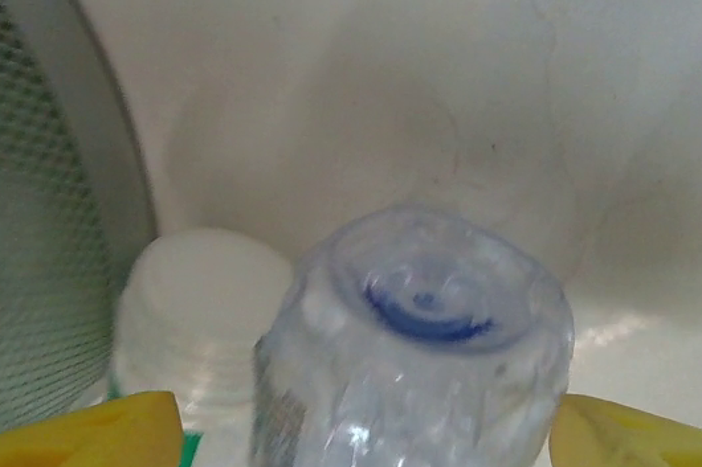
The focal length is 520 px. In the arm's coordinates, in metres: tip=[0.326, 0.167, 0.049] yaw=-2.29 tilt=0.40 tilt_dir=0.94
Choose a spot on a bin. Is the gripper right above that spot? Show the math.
Bin: pixel (17, 220)
Spot straight below the gripper: (366, 418)
Gap right in the image ≈ -0.074 m
Gap up in the image ≈ 0.028 m
Image right, in the arm's axes = (cos(yaw), sin(yaw)) = (cos(-2.29), sin(-2.29)) = (-0.659, -0.752)
Image up, in the arm's axes = (-sin(yaw), cos(yaw)) = (0.752, -0.659)
Move = gap right × image right + gap up × image up = -0.074 × (-0.659, -0.752) + 0.028 × (0.752, -0.659) = (0.070, 0.037) m
New position = tip + move = (0.326, 0.167) + (0.070, 0.037) = (0.396, 0.204) m
Length of the move = √(0.070² + 0.037²) = 0.079 m
Lined up (within 0.02 m)? 0.079 ≥ 0.02, so no
